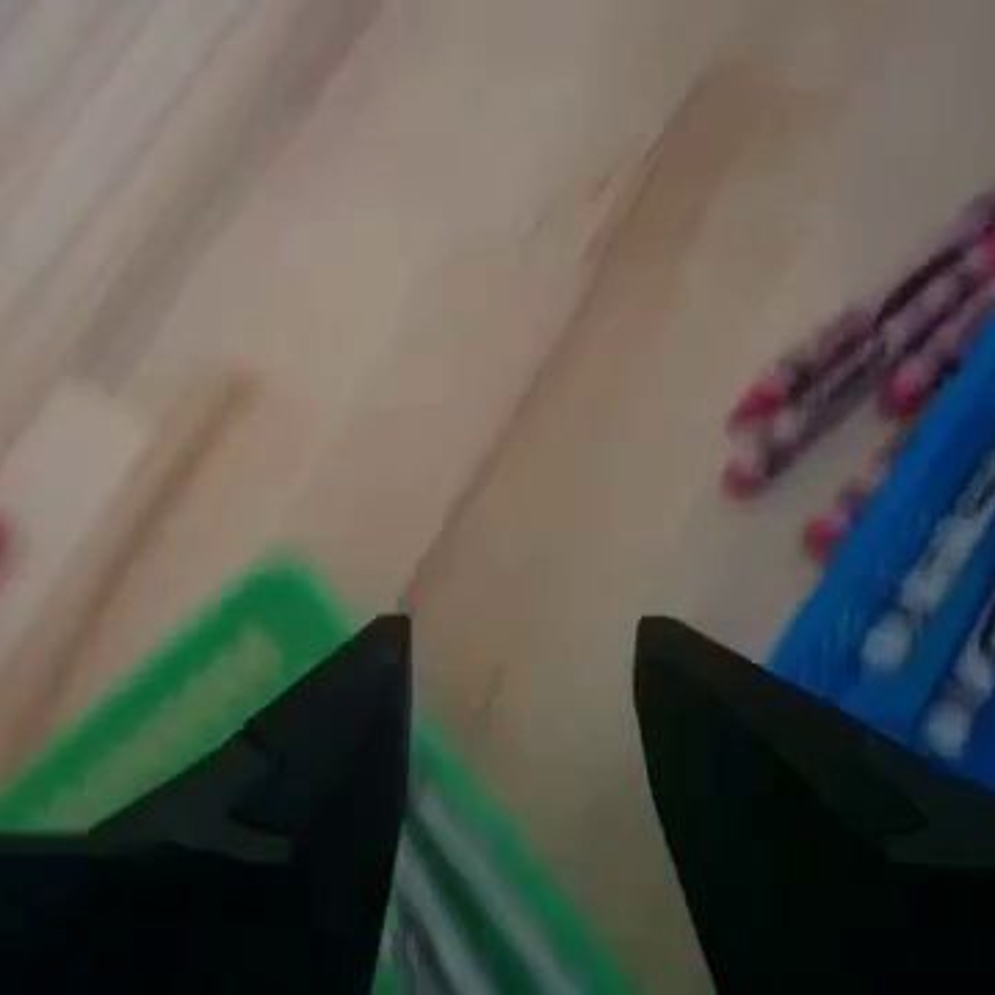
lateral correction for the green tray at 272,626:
45 mm to the left
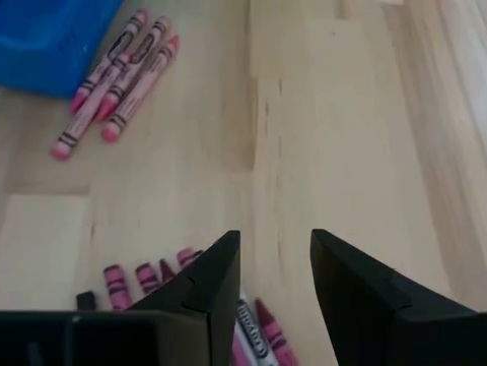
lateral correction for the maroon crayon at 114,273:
77 mm to the left
